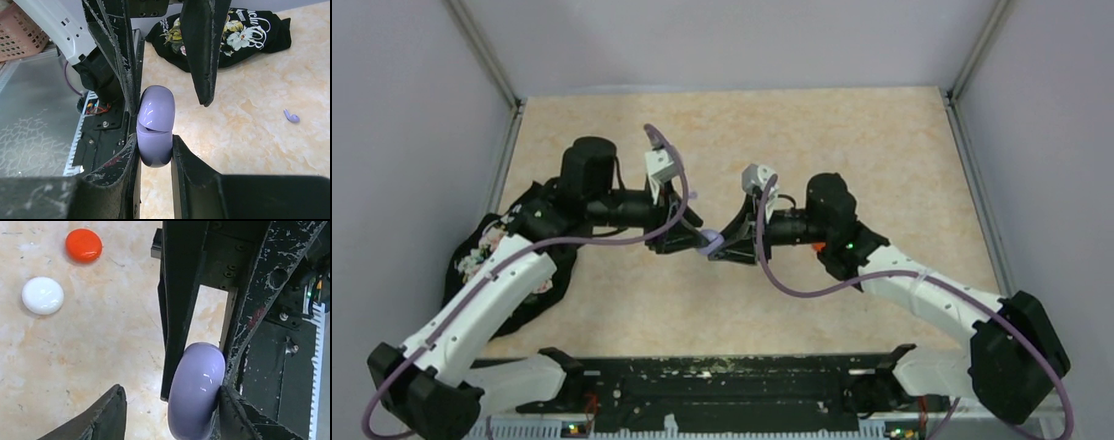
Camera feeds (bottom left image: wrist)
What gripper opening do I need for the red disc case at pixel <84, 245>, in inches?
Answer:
Best guess: 2.0 in.
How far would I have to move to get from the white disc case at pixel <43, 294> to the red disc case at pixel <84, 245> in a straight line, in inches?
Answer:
It comes to 3.7 in.
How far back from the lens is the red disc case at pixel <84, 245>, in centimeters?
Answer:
I'd estimate 43.9 cm.
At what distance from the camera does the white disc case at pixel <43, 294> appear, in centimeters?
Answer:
About 39.8 cm from the camera.
